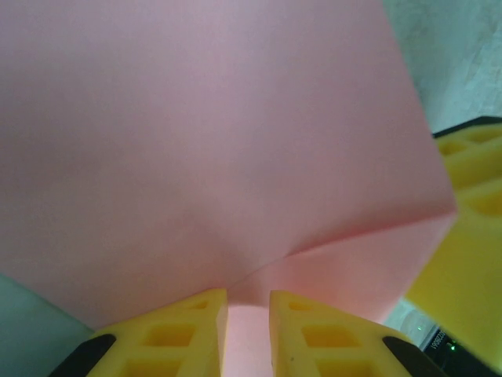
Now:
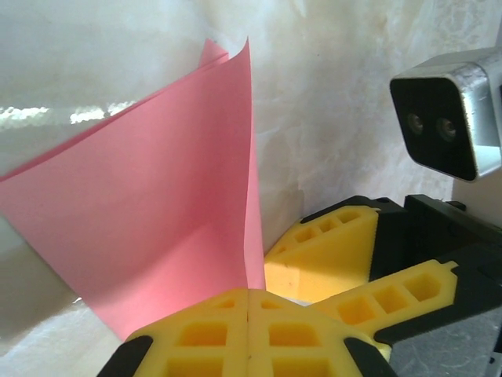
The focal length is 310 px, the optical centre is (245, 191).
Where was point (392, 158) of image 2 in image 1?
[459, 74]
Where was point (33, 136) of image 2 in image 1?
out of view
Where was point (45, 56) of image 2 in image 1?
out of view
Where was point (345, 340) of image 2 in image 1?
on the gripper
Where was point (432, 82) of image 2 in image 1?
out of view
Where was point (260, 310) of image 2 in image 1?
on the gripper
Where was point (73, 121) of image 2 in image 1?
out of view
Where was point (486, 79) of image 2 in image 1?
out of view
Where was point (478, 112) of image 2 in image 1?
out of view
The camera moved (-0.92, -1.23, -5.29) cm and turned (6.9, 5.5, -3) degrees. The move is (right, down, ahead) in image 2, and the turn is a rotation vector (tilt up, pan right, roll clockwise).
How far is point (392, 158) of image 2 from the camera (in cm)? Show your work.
In image 1: (459, 74)
Lens distortion: small
Corrected for the turn = (459, 74) rotated by (-6.9, -5.5, 3) degrees = (416, 130)
Shift in y = 130 - 158 = -28 px
Pixels from centre = 130 - 191 = -61 px
Depth = (focal length * move down - pixels from centre * move ahead) / shift = (310 * (-1.23) - (-61) * (-5.29)) / (-28) = (-381.3 - 322.69) / (-28) = -703.99 / (-28) = 25.1 cm
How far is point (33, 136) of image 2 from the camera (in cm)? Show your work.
In image 1: out of view, so can't triangulate
Depth ≈ 7.4 cm
